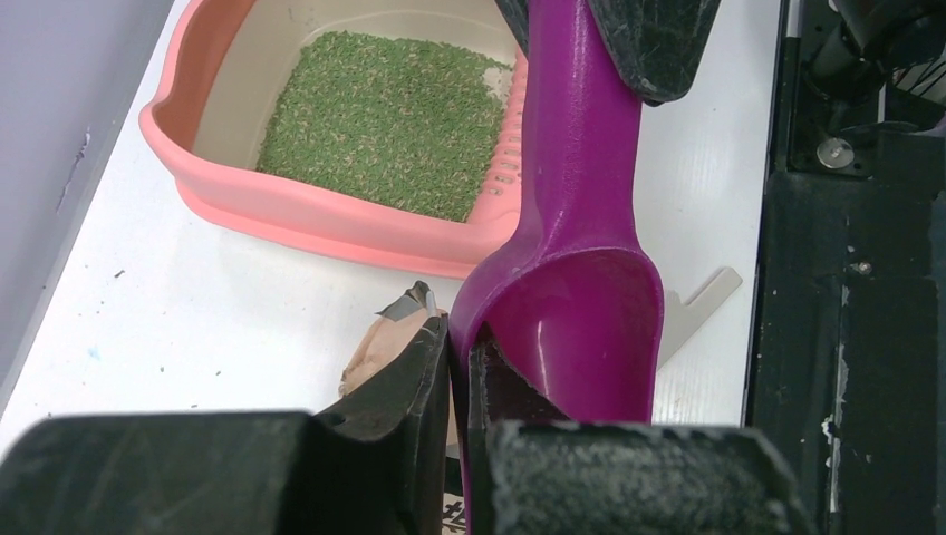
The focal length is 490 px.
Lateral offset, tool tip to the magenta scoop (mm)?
29 mm to the right
